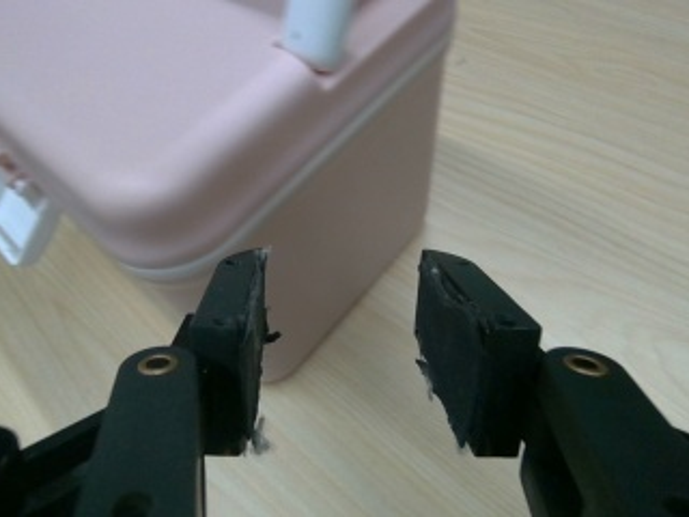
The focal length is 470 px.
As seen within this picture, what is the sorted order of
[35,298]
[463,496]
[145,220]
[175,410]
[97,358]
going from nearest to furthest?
[175,410] < [145,220] < [463,496] < [97,358] < [35,298]

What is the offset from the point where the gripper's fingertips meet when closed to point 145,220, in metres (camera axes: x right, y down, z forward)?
(-0.051, -0.016, 0.007)

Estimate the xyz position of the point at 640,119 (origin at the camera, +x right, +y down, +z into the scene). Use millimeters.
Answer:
(185, -87, 311)

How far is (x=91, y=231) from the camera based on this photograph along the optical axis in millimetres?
134

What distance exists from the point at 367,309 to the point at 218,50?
159 millimetres

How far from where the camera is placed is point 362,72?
14.5 centimetres

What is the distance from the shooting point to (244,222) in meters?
0.14

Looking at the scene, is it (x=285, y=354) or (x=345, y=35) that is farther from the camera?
(x=285, y=354)

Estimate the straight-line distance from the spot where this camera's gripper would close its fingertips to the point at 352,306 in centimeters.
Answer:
14.9

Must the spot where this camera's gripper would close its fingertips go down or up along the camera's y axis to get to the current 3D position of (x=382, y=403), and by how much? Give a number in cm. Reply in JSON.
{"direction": "down", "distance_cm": 6.5}

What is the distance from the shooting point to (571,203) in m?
0.28

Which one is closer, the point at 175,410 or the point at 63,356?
the point at 175,410

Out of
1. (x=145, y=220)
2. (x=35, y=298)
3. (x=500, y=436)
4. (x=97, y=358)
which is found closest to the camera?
(x=500, y=436)

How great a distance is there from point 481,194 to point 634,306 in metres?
0.10

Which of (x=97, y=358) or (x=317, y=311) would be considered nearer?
(x=317, y=311)

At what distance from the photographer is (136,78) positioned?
0.446ft

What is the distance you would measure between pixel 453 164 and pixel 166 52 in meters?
0.21

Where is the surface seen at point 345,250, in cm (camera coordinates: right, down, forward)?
(0.0, -0.3, 20.8)

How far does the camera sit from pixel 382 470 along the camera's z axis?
0.22m

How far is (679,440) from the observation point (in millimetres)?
59

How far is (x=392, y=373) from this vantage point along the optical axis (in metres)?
0.24

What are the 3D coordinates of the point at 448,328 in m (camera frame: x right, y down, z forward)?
(0.019, 0.013, 0.088)

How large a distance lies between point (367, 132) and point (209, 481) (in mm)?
176

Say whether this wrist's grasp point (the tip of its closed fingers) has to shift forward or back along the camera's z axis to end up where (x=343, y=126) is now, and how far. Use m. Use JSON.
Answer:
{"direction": "forward", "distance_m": 0.036}

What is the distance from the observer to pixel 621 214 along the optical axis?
275 millimetres

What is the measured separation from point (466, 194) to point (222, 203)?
0.652ft

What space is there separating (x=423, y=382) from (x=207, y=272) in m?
0.14
